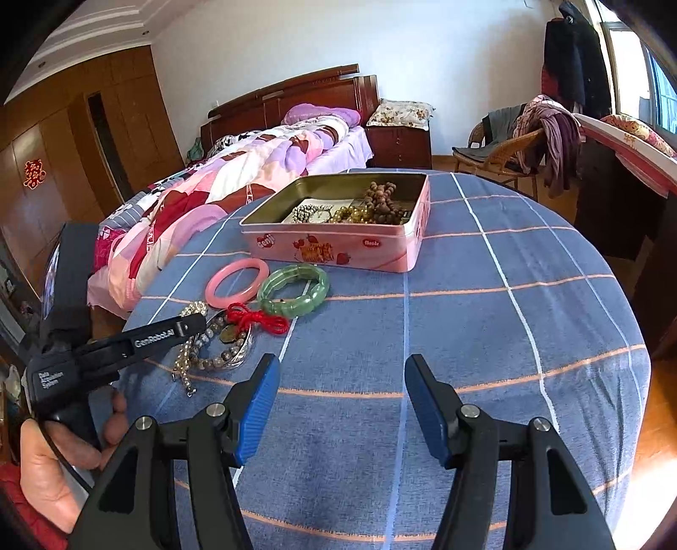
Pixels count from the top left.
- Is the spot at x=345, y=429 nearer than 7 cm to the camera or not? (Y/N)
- N
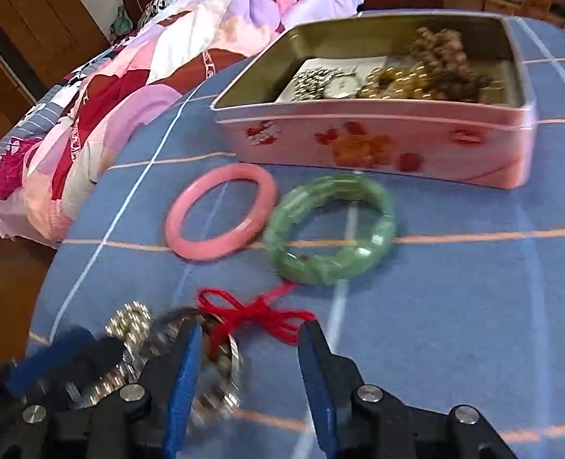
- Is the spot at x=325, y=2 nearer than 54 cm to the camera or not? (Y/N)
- N
